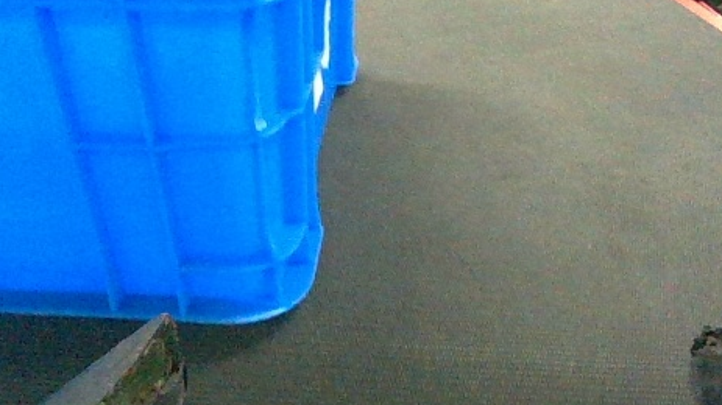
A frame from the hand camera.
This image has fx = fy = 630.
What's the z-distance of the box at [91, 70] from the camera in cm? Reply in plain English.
The depth at the box at [91, 70] is 20.6 cm.
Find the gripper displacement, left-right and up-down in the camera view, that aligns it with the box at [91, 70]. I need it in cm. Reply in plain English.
To point right at the box at [91, 70], I need to shift 10.7 cm left and 0.2 cm up.
